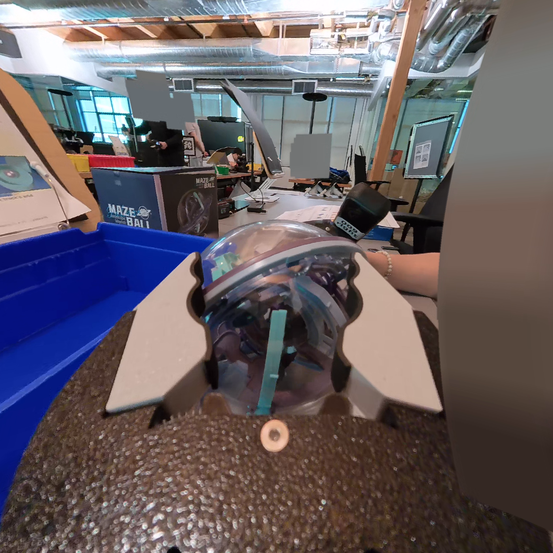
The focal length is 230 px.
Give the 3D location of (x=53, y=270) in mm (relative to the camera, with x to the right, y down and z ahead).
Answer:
(-268, -8, 278)

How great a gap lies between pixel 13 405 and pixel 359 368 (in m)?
0.14

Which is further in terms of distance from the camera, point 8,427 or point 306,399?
point 306,399

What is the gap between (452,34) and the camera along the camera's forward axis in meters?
3.02

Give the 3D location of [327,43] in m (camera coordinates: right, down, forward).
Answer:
(0.970, -4.443, 4.426)

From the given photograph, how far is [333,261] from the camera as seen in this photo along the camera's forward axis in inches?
5.92

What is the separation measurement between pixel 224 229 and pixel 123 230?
1.321 ft

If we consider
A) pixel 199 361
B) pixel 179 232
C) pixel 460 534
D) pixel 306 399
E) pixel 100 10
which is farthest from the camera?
pixel 100 10

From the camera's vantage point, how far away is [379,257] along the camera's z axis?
37.9 centimetres

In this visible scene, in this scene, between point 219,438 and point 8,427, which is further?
point 8,427

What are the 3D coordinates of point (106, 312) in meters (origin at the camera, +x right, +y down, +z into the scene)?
(-0.225, 0.047, 0.308)

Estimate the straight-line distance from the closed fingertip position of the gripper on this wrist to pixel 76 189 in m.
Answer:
0.36

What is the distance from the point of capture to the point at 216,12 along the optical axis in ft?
9.71

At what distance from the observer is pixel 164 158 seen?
11.227 ft

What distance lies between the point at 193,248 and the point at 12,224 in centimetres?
18.8

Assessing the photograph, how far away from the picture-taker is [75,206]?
31.1cm

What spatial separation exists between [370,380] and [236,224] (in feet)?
2.52

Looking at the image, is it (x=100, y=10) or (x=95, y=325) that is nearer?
(x=95, y=325)

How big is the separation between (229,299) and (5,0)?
5883 mm

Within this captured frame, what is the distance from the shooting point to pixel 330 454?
0.05 metres

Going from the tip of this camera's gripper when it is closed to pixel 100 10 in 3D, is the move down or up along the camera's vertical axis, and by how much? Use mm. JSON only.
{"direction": "up", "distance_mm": 3578}

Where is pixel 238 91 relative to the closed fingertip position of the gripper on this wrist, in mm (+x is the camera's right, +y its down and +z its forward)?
(-190, -914, 1012)

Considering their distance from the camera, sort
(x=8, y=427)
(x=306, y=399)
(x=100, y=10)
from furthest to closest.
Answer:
1. (x=100, y=10)
2. (x=306, y=399)
3. (x=8, y=427)

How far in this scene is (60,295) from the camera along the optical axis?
287 mm

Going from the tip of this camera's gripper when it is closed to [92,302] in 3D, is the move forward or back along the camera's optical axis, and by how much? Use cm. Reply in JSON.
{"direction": "forward", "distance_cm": 17.1}

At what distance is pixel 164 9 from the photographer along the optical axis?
2972 millimetres

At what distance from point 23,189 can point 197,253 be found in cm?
31.0
